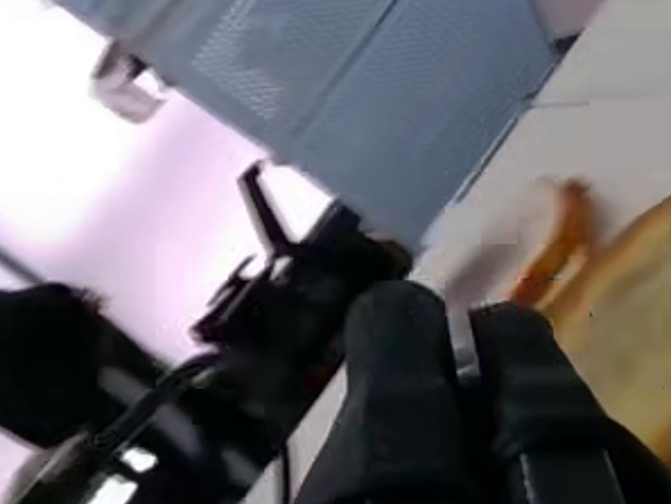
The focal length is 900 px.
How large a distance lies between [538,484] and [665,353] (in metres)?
0.244

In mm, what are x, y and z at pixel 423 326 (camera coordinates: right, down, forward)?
(9, 8, 90)

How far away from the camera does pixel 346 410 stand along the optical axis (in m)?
0.077

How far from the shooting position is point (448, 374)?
0.267ft

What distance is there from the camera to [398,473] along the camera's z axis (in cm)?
6.5

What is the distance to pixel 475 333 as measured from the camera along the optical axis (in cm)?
9.0

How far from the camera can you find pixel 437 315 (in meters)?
0.094

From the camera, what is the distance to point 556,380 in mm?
77

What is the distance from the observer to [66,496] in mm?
242

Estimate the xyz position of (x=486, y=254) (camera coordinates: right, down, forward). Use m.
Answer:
(0.083, 0.002, 0.485)

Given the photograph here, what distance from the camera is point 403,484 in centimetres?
6.4

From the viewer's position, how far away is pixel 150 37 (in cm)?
145.3

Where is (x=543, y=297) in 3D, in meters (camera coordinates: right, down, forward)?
(0.099, 0.022, 0.421)
